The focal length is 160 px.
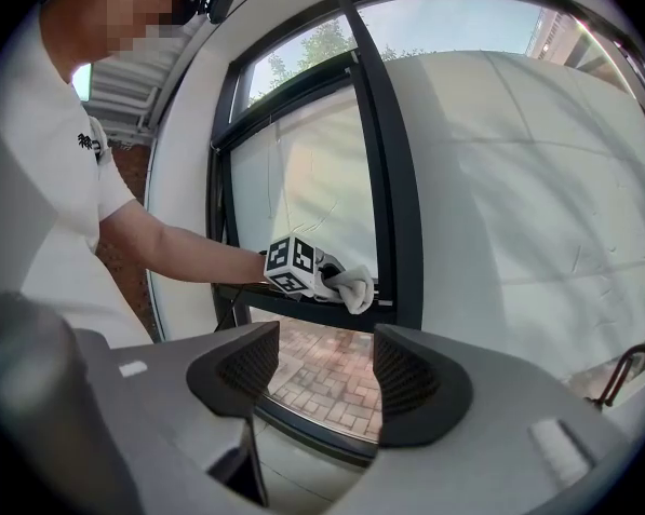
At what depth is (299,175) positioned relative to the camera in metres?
0.562

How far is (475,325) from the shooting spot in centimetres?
34.1

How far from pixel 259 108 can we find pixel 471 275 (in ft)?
3.031

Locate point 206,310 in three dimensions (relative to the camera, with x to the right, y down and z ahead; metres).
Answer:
(-0.581, 0.272, 0.719)

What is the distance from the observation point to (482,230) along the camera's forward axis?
0.307 metres

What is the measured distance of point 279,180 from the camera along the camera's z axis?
2.002 ft

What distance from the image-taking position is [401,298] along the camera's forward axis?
34.3cm

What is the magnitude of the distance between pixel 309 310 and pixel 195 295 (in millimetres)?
606

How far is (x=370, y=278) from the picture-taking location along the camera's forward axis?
309 mm

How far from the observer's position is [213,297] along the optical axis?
2.463 ft

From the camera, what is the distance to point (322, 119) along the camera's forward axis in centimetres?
46.9

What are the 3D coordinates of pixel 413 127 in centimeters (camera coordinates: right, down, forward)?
(25.5, -36.7, 34.1)

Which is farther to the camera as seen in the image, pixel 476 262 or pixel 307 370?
pixel 307 370

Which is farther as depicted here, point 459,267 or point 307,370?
point 307,370

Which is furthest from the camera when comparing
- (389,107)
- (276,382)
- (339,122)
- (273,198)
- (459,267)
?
(276,382)

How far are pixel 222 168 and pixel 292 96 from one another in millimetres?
508

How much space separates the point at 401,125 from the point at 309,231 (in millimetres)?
438

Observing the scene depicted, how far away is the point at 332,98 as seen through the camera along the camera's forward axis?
1.415 feet

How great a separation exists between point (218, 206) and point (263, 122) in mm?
448

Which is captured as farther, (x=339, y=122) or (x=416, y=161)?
(x=339, y=122)

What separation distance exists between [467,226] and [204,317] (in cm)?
110.4

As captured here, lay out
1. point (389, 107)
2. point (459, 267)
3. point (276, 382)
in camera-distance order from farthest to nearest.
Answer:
point (276, 382)
point (459, 267)
point (389, 107)

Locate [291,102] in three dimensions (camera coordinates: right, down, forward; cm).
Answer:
(-12.8, -57.9, 45.6)
